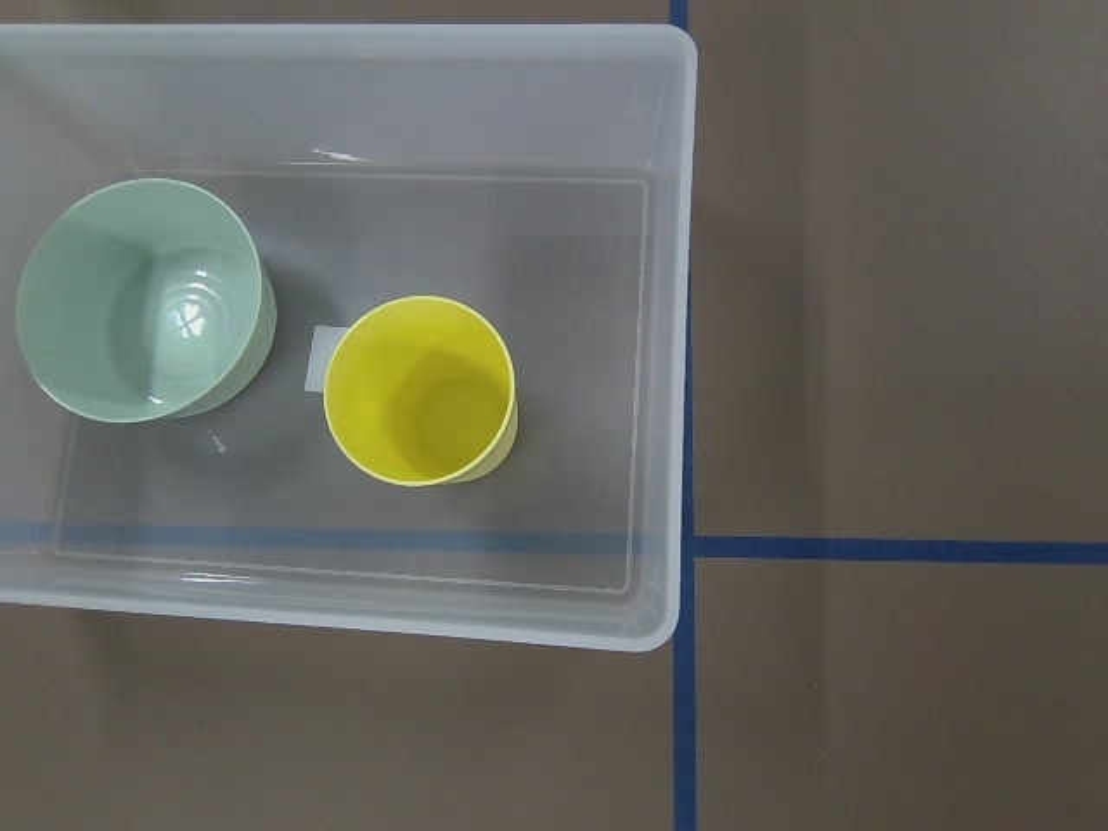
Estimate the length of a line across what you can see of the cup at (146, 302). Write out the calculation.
Physical span: about 11.7 cm
Edges: (146, 179), (146, 419)
Span in the image = 419 - 179 = 240 px
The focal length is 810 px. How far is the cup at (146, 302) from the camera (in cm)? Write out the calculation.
Depth = focal length * physical span / span in the image = 810 * 11.7 / 240 = 39.5 cm
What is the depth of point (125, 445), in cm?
41.3
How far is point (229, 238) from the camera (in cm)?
41.3
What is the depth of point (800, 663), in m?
0.37
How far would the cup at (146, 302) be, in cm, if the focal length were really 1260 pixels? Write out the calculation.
Depth = focal length * physical span / span in the image = 1260 * 11.7 / 240 = 61.4 cm
